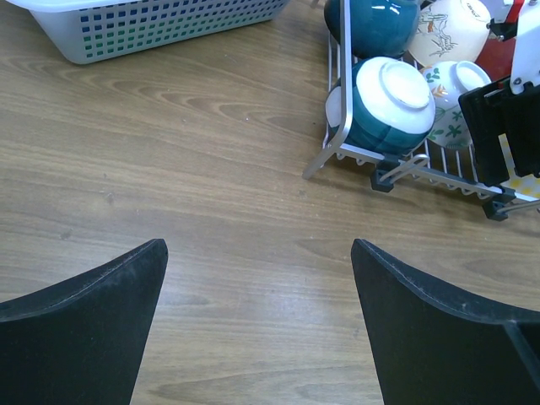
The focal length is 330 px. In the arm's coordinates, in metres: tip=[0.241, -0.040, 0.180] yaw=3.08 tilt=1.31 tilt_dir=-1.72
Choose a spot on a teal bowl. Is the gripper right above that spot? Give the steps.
Teal bowl: pixel (384, 105)
Spot straight below the gripper: (209, 301)
Error right in the picture ≈ 0.136 m
Error up in the picture ≈ 0.170 m
Picture right, in the arm's axes = (cos(yaw), sin(yaw)) = (cos(3.08), sin(3.08)) = (-0.998, 0.062)
Picture up, in the arm's axes = (-sin(yaw), cos(yaw)) = (-0.062, -0.998)
Move = error right * picture right + error up * picture up = 0.136 * (-0.998, 0.062) + 0.170 * (-0.062, -0.998) = (-0.146, -0.161) m
Target = tip + move = (0.241, -0.040) + (-0.146, -0.161) = (0.095, -0.201) m
Distance to move = sqrt((-0.146)^2 + (-0.161)^2) = 0.217 m
Lined up (within 0.02 m)? 0.217 >= 0.02, so no
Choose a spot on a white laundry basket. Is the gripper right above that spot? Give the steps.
White laundry basket: pixel (153, 29)
Spot straight below the gripper: (209, 301)
Error right in the picture ≈ -0.084 m
Error up in the picture ≈ 0.257 m
Picture right, in the arm's axes = (cos(yaw), sin(yaw)) = (cos(3.08), sin(3.08)) = (-0.998, 0.062)
Picture up, in the arm's axes = (-sin(yaw), cos(yaw)) = (-0.062, -0.998)
Move = error right * picture right + error up * picture up = -0.084 * (-0.998, 0.062) + 0.257 * (-0.062, -0.998) = (0.068, -0.262) m
Target = tip + move = (0.241, -0.040) + (0.068, -0.262) = (0.309, -0.302) m
Distance to move = sqrt(0.068^2 + (-0.262)^2) = 0.271 m
Lined up (within 0.02 m)? 0.271 >= 0.02, so no
